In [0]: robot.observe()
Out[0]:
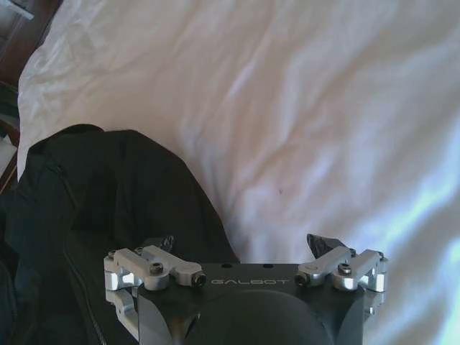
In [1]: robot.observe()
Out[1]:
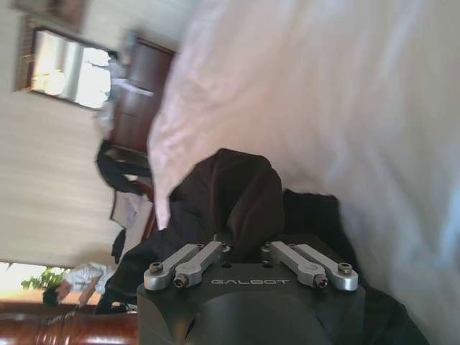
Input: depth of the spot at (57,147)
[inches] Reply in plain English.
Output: Approximately 131.2 inches.
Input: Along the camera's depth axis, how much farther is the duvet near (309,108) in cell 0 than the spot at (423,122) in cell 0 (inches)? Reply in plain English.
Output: The duvet near (309,108) in cell 0 is farther by 2.6 inches.
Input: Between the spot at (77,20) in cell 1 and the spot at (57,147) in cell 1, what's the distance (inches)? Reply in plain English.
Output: Estimated: 56.3 inches.
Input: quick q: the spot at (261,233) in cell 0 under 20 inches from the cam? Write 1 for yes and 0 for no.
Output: 1
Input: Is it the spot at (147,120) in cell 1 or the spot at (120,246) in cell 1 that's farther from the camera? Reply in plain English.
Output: The spot at (120,246) in cell 1.
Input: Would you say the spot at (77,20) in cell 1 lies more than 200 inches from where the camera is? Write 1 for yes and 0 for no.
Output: 0
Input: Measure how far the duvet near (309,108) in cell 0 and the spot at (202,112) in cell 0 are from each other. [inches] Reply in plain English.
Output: Around 6.1 inches.
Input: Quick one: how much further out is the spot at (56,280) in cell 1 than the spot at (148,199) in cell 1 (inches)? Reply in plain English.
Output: The spot at (56,280) in cell 1 sits 34.9 inches further back.
